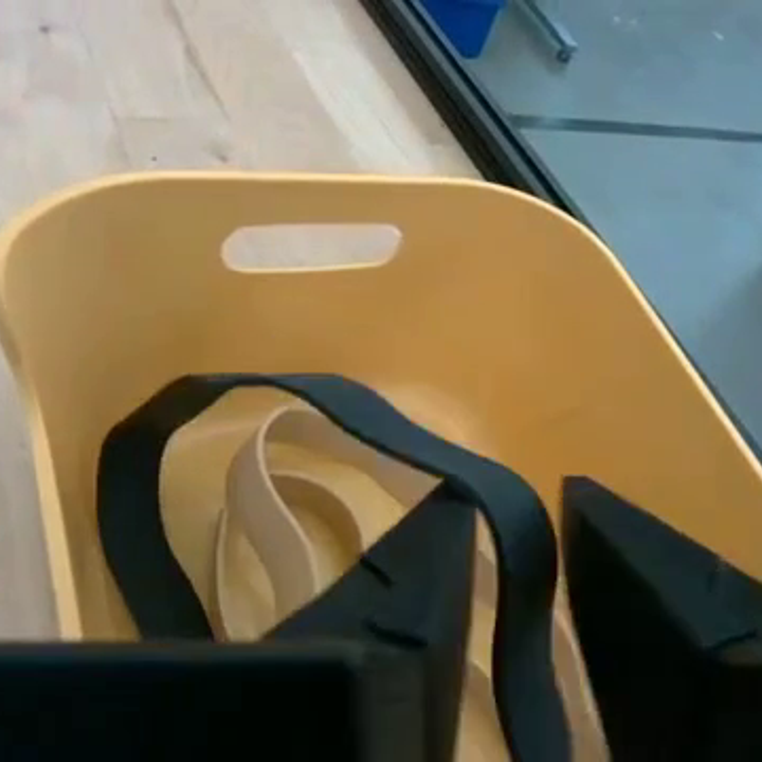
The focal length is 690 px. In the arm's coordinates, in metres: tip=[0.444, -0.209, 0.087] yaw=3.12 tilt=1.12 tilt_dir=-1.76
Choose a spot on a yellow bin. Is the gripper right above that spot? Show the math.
Yellow bin: pixel (498, 329)
Going straight down, the gripper lands at: (515, 503)
Error right in the image ≈ 0.020 m (measured parallel to the ground, though from here the point appears left of the landing spot)
Error up in the image ≈ 0.092 m
Image right, in the arm's axes = (cos(yaw), sin(yaw)) = (cos(3.12), sin(3.12)) = (-1.000, 0.022)
Image up, in the arm's axes = (-sin(yaw), cos(yaw)) = (-0.022, -1.000)
Move = error right · image right + error up · image up = 0.020 · (-1.000, 0.022) + 0.092 · (-0.022, -1.000) = (-0.022, -0.092) m
New position = tip + move = (0.444, -0.209) + (-0.022, -0.092) = (0.422, -0.301) m
Distance to move = √((-0.022)² + (-0.092)²) = 0.095 m
Lined up (within 0.02 m)? 0.095 ≥ 0.02, so no
